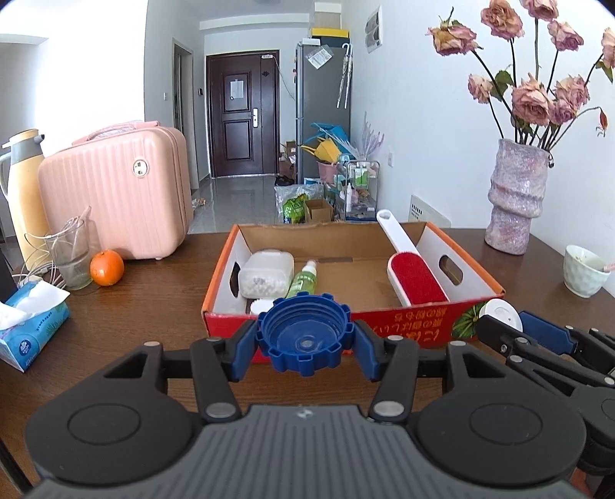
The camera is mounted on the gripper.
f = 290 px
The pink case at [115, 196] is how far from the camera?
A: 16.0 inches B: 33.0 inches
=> A
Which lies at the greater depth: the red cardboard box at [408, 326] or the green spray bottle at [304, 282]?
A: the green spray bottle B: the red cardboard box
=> A
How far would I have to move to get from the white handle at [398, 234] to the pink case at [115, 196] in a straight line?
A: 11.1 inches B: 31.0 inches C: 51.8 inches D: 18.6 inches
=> D
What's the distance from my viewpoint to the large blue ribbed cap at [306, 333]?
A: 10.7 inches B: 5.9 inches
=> B
